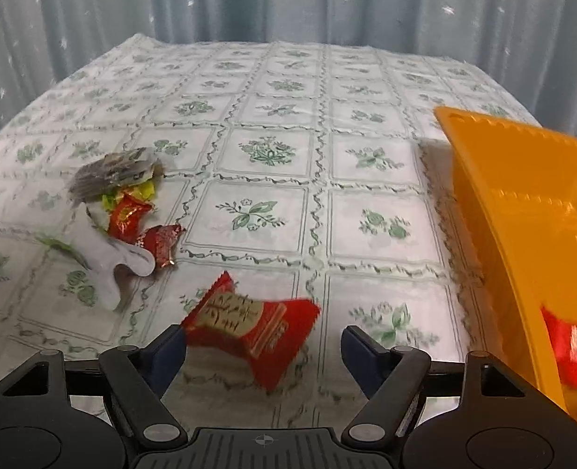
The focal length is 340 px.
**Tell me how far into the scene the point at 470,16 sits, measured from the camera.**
556 millimeters

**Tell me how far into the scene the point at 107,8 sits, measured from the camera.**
622 millimeters

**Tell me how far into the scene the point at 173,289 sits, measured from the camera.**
209 millimeters

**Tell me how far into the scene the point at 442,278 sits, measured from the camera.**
219 millimeters

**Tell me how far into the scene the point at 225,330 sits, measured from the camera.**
158 millimeters

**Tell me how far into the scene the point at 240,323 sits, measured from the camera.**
159 millimeters

